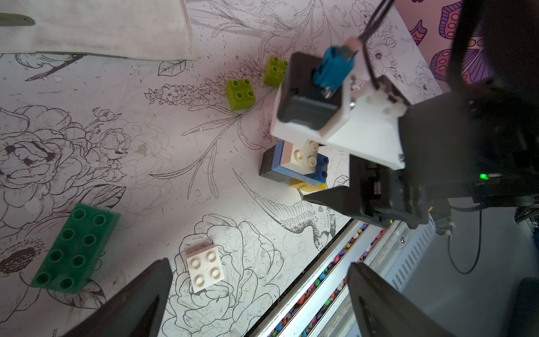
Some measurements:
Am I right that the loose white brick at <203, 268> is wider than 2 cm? yes
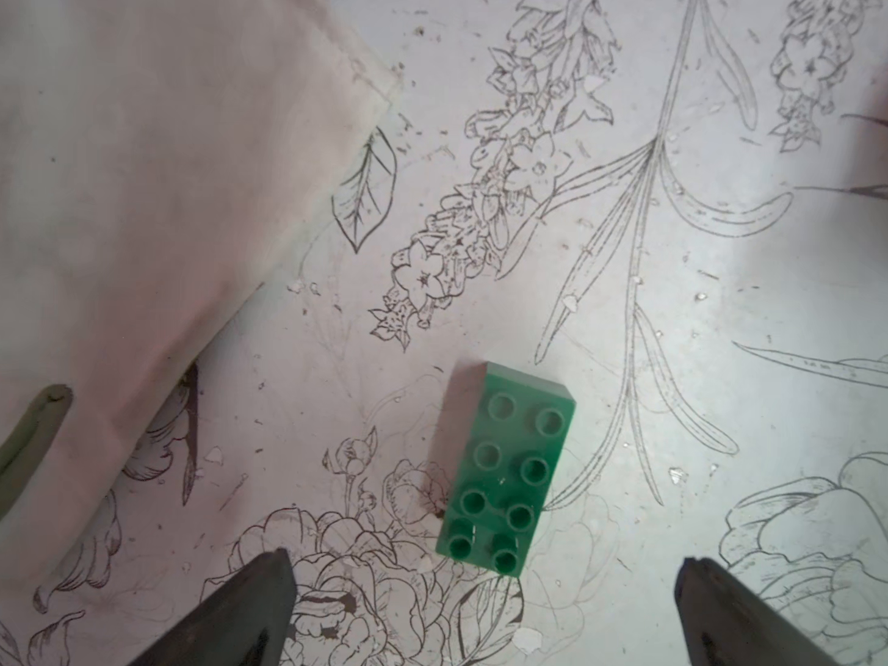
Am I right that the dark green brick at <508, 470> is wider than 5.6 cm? no
